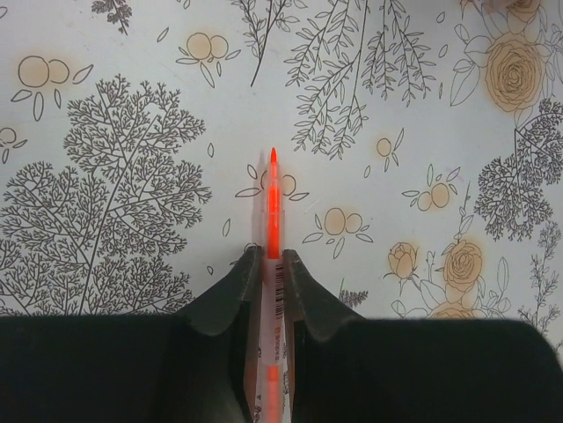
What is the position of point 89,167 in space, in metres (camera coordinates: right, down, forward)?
(-0.070, -0.018, 0.130)

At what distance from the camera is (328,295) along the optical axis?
9.3 centimetres

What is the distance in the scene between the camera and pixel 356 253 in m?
0.17

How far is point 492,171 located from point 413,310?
0.09m

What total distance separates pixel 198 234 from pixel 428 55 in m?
0.14

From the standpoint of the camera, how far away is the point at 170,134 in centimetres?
13.7

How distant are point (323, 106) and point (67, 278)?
12.8cm

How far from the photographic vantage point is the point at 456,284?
188mm

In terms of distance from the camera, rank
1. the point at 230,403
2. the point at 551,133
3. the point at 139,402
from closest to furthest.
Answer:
1. the point at 139,402
2. the point at 230,403
3. the point at 551,133

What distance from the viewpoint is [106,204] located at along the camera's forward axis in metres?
0.13

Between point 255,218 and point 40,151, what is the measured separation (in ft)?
0.28

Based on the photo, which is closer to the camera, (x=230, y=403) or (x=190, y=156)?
(x=230, y=403)

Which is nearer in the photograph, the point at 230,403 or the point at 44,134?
the point at 230,403

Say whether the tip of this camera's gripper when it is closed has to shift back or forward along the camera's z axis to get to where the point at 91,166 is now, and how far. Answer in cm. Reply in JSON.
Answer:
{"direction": "back", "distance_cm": 1.9}

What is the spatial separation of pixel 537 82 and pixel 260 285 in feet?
0.62

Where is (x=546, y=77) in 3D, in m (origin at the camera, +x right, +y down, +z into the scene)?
(0.151, -0.076, 0.189)

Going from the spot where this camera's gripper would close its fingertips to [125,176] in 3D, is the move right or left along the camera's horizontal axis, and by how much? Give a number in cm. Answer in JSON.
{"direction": "left", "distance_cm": 5.7}

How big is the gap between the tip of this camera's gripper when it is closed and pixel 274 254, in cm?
0.2

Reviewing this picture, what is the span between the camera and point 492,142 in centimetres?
18.4

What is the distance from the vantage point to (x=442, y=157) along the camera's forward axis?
6.91 inches

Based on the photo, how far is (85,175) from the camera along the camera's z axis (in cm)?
13.0

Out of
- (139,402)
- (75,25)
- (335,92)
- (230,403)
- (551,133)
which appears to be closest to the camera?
(139,402)

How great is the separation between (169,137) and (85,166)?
3.3 cm

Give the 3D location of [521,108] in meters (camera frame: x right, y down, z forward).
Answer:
(0.135, -0.058, 0.187)

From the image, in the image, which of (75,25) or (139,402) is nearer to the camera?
(139,402)

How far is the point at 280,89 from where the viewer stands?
0.485ft

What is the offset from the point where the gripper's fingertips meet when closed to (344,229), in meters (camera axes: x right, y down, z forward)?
(0.035, -0.011, 0.015)
